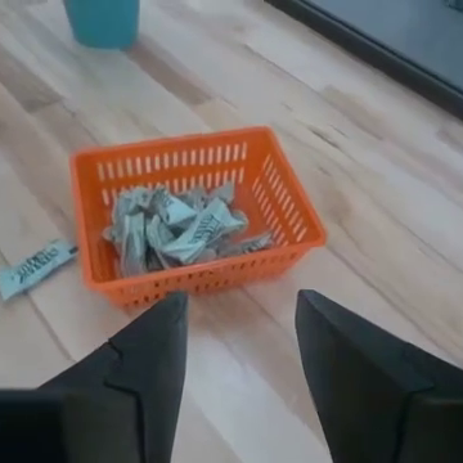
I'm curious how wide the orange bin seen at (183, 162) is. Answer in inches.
6.0
